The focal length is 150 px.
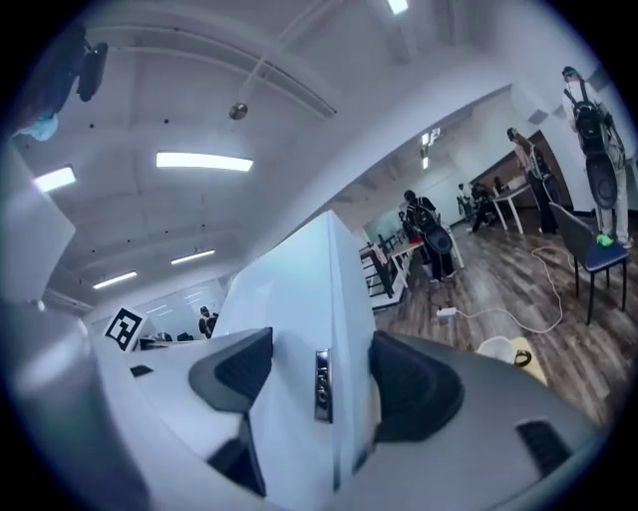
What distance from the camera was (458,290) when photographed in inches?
63.63

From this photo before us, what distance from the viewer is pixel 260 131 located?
80.34 inches

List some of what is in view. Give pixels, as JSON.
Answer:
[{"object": "small metal clip", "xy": [321, 386]}, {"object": "folder", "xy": [290, 330]}]

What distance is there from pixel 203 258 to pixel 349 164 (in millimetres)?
5107

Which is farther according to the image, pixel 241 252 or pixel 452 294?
pixel 241 252

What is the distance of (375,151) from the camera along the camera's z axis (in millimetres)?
1960

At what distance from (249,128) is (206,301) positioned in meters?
4.80

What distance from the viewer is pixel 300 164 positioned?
278.0 cm

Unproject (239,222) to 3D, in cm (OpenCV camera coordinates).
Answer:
(-274.0, -115.4, 456.0)

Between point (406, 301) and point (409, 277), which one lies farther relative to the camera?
point (409, 277)

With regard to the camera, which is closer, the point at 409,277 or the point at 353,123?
the point at 353,123

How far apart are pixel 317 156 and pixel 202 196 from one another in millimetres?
2599

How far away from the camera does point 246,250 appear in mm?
4808

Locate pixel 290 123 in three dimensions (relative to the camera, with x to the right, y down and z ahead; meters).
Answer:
(-0.565, -2.387, 2.133)

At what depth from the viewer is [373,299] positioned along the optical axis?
2811 mm

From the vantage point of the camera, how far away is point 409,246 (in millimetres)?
2644

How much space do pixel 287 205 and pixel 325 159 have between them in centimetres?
131.5

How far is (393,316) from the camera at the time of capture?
2021 mm
